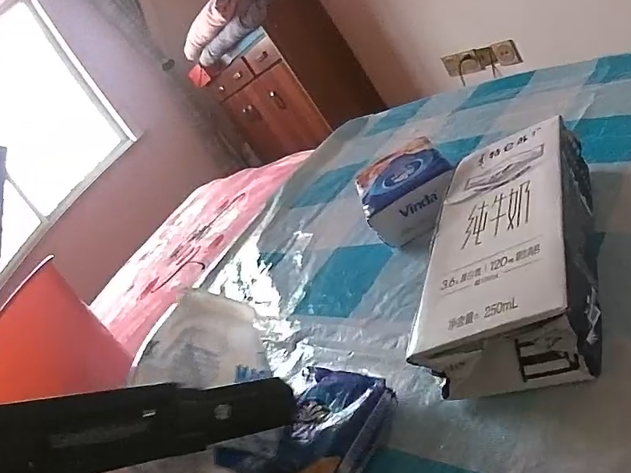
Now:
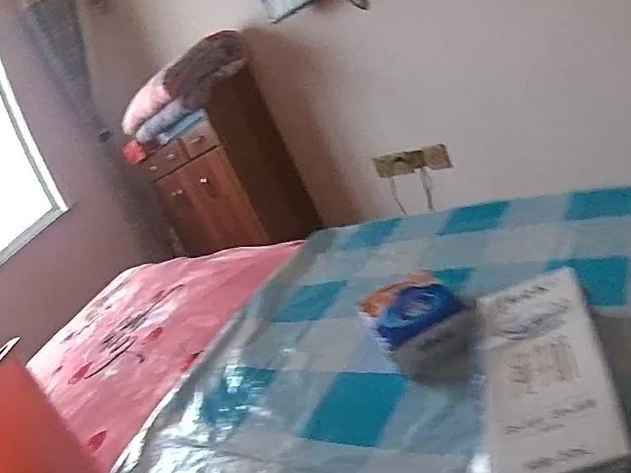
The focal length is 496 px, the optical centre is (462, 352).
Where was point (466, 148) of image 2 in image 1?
[533, 42]
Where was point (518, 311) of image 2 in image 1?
[494, 163]
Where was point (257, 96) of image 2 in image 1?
[319, 9]
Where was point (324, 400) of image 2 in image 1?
[316, 275]
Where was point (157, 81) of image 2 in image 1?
[211, 6]
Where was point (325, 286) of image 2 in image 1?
[345, 169]
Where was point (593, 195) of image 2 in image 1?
[621, 58]
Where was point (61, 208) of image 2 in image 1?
[131, 138]
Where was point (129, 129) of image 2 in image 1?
[191, 55]
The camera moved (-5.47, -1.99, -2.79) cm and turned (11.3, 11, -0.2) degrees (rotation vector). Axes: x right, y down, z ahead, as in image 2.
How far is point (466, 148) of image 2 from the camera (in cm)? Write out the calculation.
Match in image 1: (533, 42)
Lens distortion: too large to triangulate
Depth ≈ 156.4 cm
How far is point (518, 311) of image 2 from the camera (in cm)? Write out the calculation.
Match in image 1: (494, 163)
Lens distortion: too large to triangulate
Depth ≈ 24.3 cm
